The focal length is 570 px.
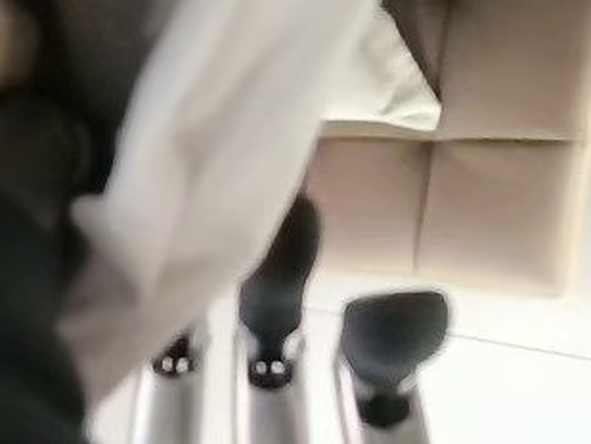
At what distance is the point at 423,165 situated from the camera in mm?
864

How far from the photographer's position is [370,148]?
0.885m

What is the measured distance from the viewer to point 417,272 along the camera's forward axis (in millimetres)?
894

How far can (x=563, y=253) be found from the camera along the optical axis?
0.826 m

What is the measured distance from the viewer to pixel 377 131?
0.884m

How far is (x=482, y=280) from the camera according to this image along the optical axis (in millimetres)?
861
